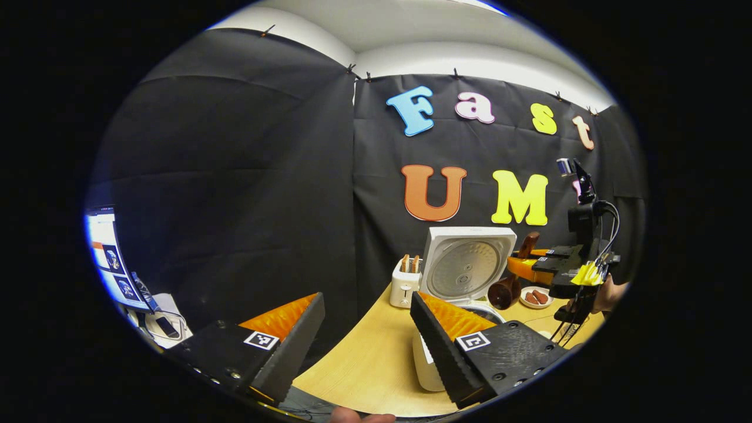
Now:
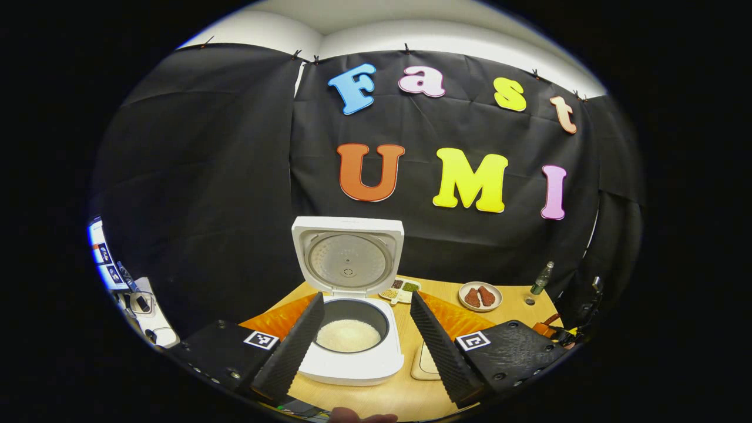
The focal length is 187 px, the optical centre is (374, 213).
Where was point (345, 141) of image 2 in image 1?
[409, 162]
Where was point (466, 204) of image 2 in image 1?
[518, 220]
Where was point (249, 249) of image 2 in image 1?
[307, 270]
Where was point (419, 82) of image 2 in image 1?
[473, 108]
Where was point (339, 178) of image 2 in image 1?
[405, 198]
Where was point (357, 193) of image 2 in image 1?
[422, 213]
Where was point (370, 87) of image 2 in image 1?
[429, 110]
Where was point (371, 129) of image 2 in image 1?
[432, 151]
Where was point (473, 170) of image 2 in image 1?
[522, 190]
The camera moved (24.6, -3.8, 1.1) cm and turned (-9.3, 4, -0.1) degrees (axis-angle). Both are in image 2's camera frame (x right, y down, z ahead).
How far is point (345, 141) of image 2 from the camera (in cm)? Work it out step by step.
Same point in image 1: (409, 162)
Lens distortion: too large to triangulate
Estimated depth ≈ 80.6 cm
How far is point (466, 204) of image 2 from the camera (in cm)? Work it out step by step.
Same point in image 1: (518, 220)
Lens distortion: too large to triangulate
Estimated depth ≈ 74.3 cm
